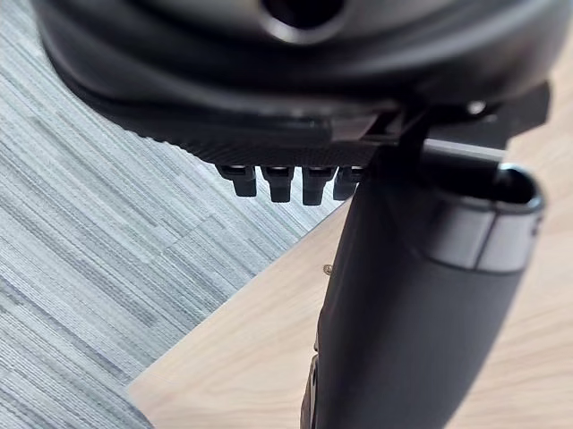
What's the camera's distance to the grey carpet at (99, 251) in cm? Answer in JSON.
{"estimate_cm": 68.7}
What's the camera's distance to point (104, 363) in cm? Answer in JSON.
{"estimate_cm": 58.0}
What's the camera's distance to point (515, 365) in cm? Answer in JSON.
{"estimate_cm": 16.1}
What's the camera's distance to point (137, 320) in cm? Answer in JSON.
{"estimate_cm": 66.0}
